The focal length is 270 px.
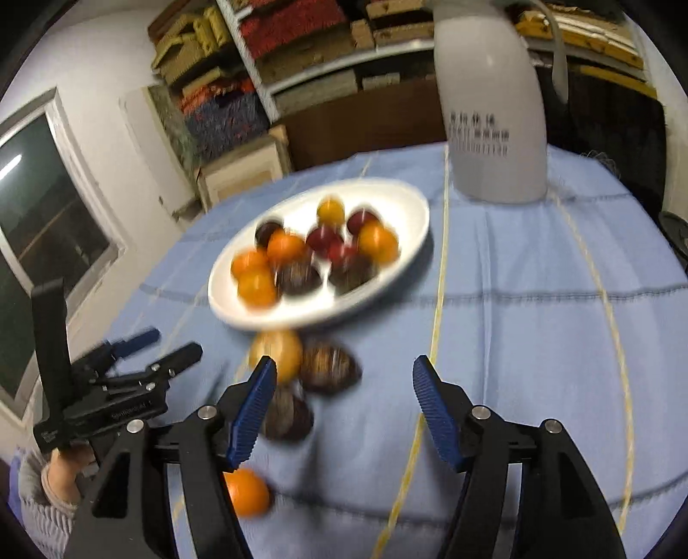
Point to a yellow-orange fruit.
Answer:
(277, 353)

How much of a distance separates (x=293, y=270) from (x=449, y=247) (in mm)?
156

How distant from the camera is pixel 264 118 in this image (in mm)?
1083

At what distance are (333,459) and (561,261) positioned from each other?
9.91 inches

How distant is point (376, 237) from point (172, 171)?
1536 mm

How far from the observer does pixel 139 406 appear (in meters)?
0.117

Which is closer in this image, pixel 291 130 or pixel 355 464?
pixel 355 464

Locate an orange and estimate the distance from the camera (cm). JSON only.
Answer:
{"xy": [247, 492], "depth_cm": 11.3}

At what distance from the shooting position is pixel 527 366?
14.2 cm

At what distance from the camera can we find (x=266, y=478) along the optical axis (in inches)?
5.59

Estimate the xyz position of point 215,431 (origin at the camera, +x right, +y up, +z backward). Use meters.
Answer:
(-0.041, -0.043, -0.067)

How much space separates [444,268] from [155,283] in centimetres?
52.8

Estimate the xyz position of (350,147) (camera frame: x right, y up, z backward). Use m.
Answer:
(0.020, 0.629, -1.020)

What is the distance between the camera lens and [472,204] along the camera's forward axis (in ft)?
0.949

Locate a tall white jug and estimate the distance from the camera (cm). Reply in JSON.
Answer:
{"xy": [494, 107], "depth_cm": 19.2}

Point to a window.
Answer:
(38, 223)

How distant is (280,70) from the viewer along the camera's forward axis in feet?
2.720

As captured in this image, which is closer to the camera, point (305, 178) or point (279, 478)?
point (279, 478)

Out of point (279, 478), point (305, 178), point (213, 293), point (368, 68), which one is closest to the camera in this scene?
point (279, 478)

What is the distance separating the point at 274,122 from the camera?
3.323 ft

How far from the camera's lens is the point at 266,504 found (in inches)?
4.65

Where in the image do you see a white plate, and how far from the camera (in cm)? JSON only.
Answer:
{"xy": [399, 207], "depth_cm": 29.2}
